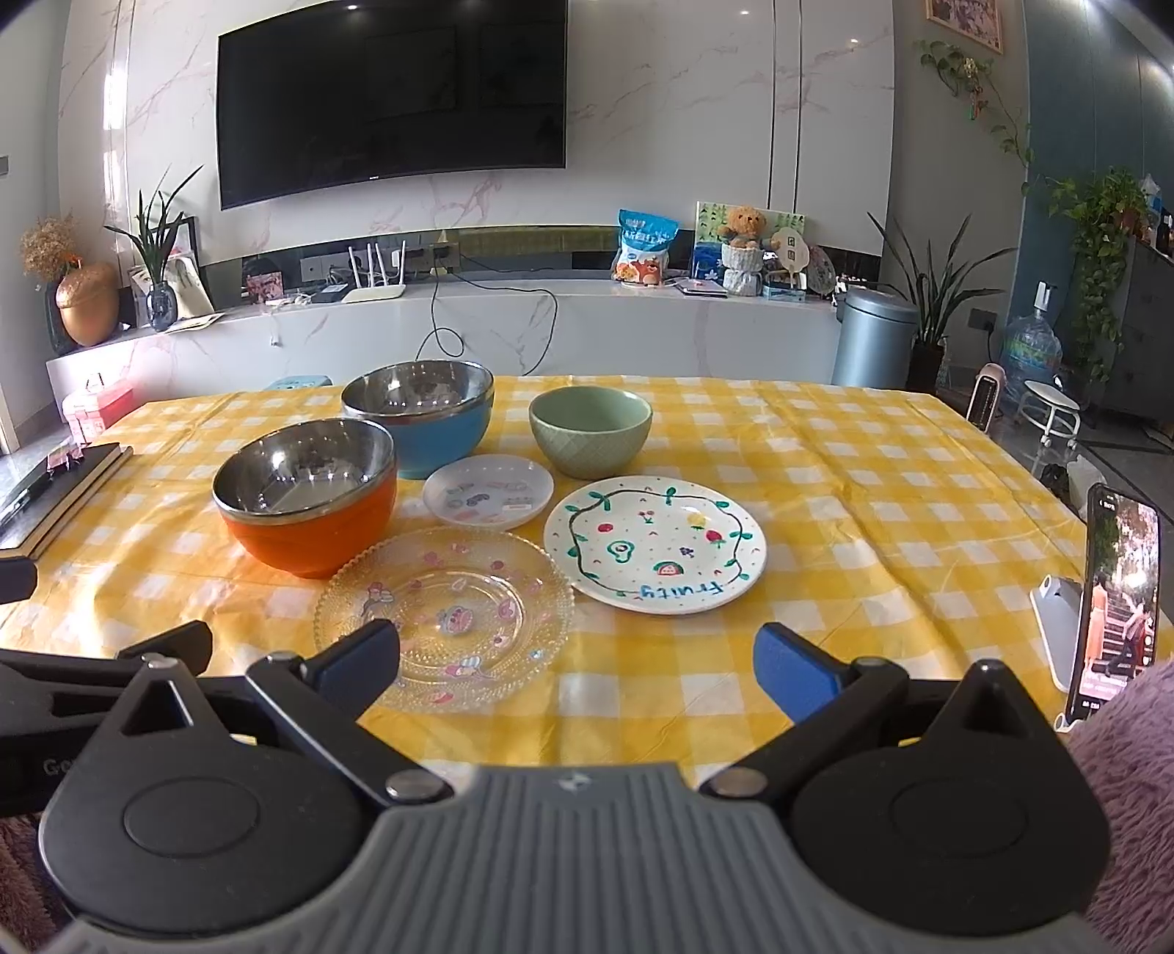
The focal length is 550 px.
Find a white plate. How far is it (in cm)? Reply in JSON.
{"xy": [646, 544], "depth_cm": 36.2}
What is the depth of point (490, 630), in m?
0.299
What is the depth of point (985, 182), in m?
1.503
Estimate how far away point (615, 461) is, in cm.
42.1
